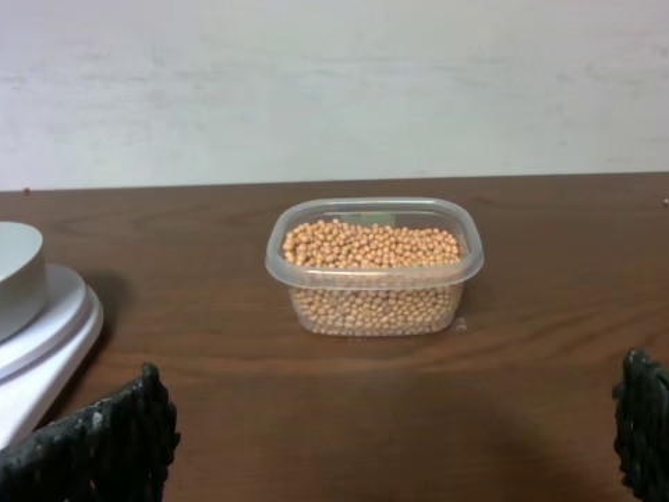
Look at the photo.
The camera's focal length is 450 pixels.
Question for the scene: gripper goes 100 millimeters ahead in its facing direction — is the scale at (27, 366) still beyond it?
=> yes
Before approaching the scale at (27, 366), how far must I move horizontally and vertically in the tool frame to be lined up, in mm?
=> left: 237 millimeters; down: 122 millimeters
